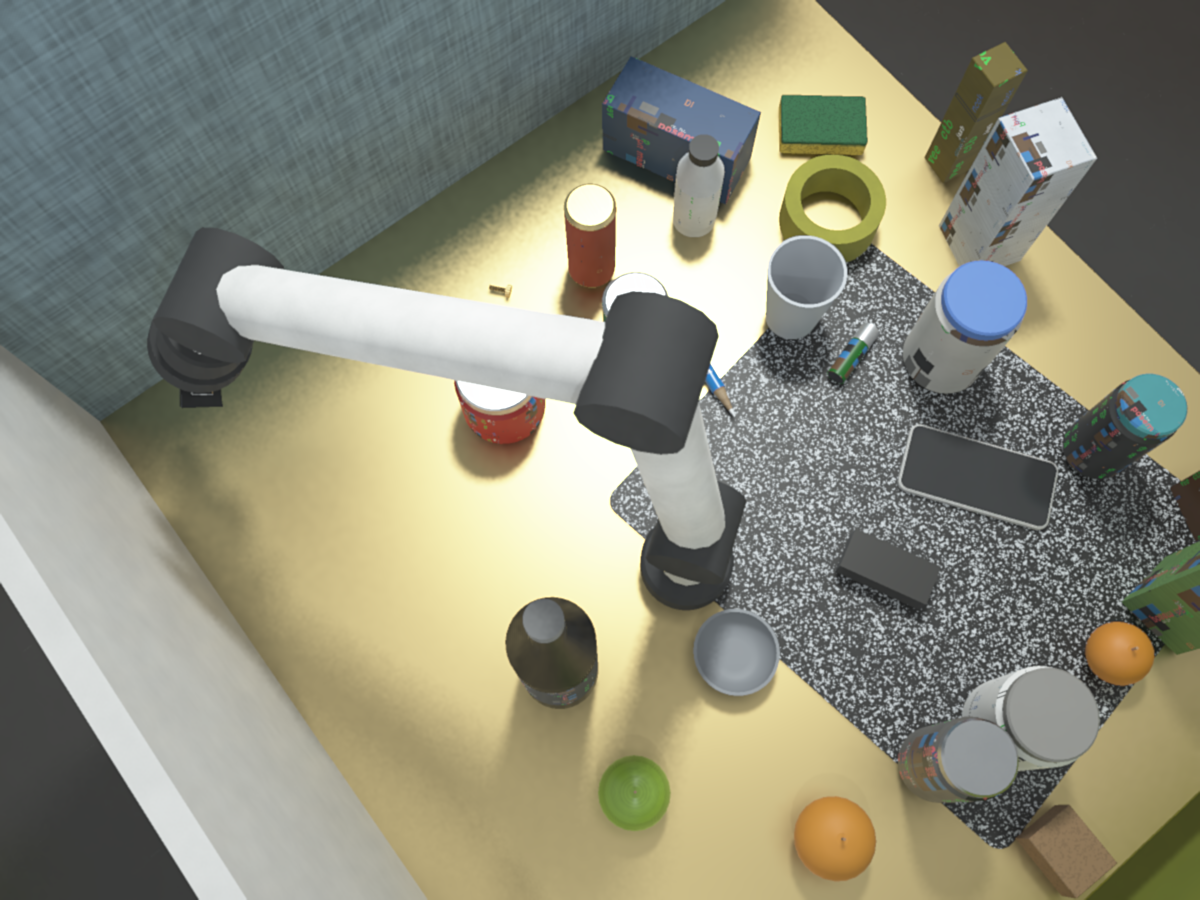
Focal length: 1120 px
[request] How much distance separates the camera from the phone located at (978, 477) in centimeters? Return JSON.
[reply] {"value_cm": 114.9}
[request] what depth is the can located at (590, 234) at
(in centimeters) Return JSON.
[reply] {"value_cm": 111.3}
[request] Would you say the battery located at (853, 353) lies more than 300cm from where the camera is? Return JSON.
[reply] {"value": false}
[request] Does the camera see pixel (933, 202) at a greater distance than pixel (1188, 601)? Return JSON.
[reply] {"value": true}
[request] Estimate the camera's range to the box located at (1016, 184). (in centimeters) Return JSON.
[reply] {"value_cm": 106.5}
